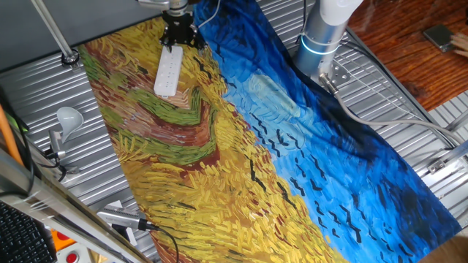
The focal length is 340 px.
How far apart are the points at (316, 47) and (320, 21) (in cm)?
10.4
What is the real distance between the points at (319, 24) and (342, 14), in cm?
7.5
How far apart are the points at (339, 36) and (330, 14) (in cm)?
10.9
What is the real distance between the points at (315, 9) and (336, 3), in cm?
8.6
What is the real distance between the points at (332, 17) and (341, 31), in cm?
8.2
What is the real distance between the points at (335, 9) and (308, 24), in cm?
12.0
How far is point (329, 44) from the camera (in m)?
1.05
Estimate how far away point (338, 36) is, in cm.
102.6
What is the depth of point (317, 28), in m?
1.00
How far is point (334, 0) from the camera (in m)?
0.89
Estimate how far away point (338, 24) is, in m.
0.97
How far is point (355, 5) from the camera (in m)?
0.91
